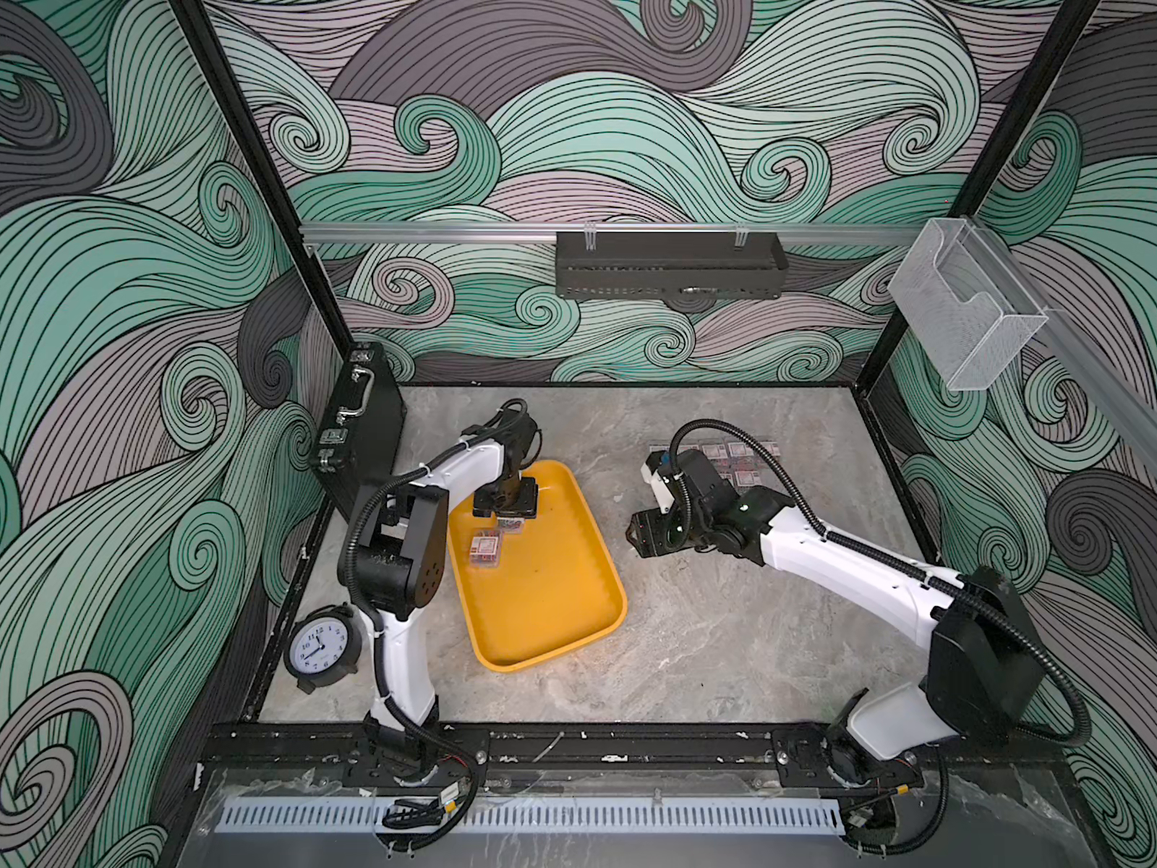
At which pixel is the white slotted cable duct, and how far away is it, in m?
(537, 814), 0.713 m
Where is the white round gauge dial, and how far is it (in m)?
(322, 645), 0.829 m
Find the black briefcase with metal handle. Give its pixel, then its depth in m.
(353, 458), 0.868 m
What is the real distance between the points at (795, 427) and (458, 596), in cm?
78.6
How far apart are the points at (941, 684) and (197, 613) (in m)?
0.92
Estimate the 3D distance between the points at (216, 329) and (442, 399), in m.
0.48
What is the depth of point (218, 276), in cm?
79.0
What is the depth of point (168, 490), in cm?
70.6
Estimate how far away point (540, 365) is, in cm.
123.2
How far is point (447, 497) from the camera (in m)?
0.55
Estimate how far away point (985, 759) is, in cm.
75.8
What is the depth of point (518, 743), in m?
0.77
